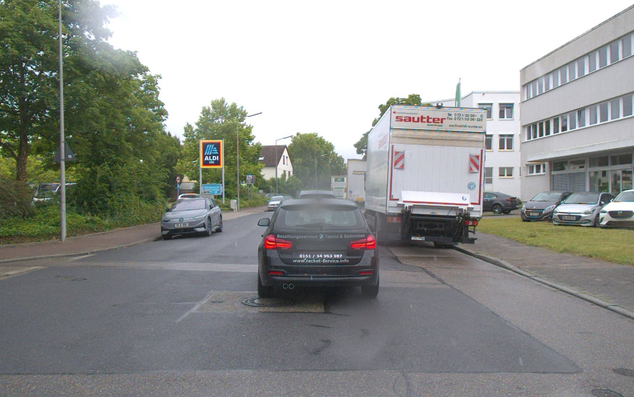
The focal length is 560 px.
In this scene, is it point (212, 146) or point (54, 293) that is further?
point (212, 146)

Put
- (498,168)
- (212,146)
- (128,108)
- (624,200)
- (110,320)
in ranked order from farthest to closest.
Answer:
(498,168), (212,146), (128,108), (624,200), (110,320)

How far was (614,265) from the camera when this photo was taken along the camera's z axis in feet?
38.2

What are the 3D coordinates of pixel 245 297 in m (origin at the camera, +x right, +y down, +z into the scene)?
(-1.05, 1.38, 8.15)

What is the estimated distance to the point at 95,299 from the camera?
820 centimetres

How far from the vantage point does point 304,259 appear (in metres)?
7.26

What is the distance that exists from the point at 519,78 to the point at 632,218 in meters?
36.9

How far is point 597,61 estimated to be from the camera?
39847mm

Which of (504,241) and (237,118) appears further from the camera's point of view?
(237,118)

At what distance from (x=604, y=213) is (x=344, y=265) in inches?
638

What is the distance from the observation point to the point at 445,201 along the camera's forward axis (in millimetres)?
14676

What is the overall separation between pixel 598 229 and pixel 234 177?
46.3 meters

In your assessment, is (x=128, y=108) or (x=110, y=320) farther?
(x=128, y=108)

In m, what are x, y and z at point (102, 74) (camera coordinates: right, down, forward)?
(-8.21, -4.52, 21.38)

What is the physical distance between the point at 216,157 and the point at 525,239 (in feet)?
124

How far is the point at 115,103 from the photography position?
27.0m

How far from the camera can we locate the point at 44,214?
819 inches

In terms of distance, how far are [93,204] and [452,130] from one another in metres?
16.4

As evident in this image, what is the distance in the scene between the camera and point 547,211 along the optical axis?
25.5m

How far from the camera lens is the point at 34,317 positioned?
699 centimetres

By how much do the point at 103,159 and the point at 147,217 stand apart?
385cm

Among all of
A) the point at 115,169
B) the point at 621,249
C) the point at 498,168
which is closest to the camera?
the point at 621,249

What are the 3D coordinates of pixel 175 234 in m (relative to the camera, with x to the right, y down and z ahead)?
(-5.42, 1.29, 21.47)
